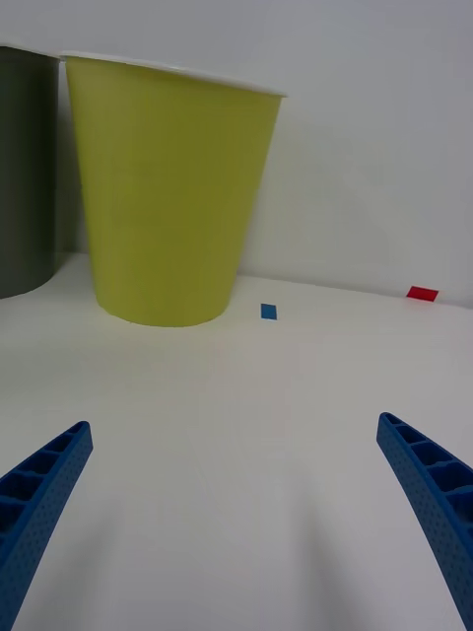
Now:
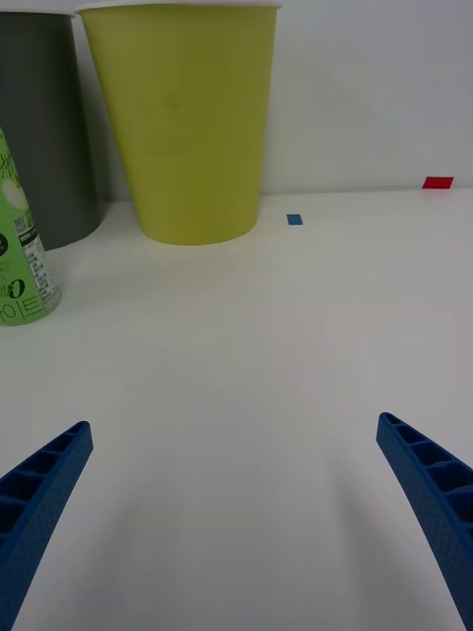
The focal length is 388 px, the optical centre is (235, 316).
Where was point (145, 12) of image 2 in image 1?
[134, 73]
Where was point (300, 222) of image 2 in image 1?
[274, 316]
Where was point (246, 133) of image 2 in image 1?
[230, 216]
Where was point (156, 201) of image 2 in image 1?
[115, 270]
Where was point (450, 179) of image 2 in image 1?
[435, 293]
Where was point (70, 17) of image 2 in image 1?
[58, 61]
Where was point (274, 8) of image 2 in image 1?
[279, 96]
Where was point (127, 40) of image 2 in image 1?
[109, 98]
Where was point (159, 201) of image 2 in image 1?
[118, 271]
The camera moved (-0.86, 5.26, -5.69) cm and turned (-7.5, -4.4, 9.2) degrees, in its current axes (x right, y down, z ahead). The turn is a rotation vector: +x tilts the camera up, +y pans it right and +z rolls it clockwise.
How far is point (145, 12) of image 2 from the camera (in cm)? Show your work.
Same point in image 1: (134, 73)
Lens distortion: small
Corrected for the turn = (134, 73) rotated by (7.5, 4.4, -9.2) degrees = (113, 21)
Disparity in x = 113 - 145 = -32 px
Pixels from centre = 113 - 235 = -122 px
Depth = (focal length × move right - pixels from centre × move ahead) / disparity = (388 × (-0.86) - (-122) × (-5.69)) / (-32) = (-333.68 - 694.18) / (-32) = -1027.86 / (-32) = 32.1 cm
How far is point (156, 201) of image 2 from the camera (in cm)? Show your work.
Same point in image 1: (115, 270)
Lens distortion: small
Corrected for the turn = (115, 270) rotated by (7.5, 4.4, -9.2) degrees = (135, 237)
Disparity in y = 237 - 201 = 36 px
Pixels from centre = 237 - 316 = -79 px
Depth = (focal length × move down - pixels from centre × move ahead) / disparity = (388 × 5.26 - (-79) × (-5.69)) / 36 = (2040.88 - 449.51) / 36 = 1591.37 / 36 = 44.2 cm
